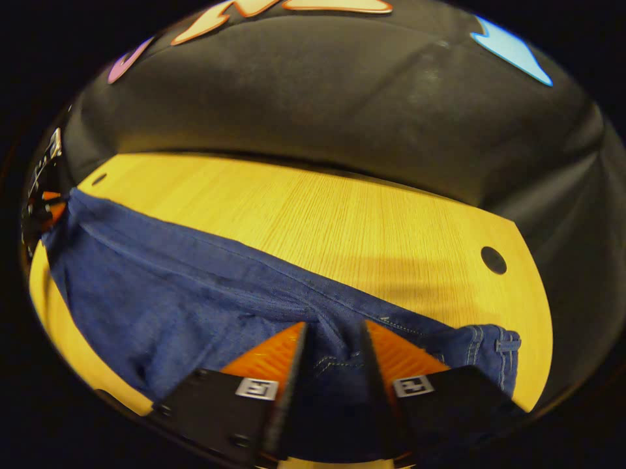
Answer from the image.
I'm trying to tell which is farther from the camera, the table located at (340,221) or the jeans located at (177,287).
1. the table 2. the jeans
1
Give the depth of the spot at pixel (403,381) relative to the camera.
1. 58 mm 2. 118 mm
1
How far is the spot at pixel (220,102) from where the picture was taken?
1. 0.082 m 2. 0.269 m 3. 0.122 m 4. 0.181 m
2
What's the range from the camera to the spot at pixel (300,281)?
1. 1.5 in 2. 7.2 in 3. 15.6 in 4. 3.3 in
2
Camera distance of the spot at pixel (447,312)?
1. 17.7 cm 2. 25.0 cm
1
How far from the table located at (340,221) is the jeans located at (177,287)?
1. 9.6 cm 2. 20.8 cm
2
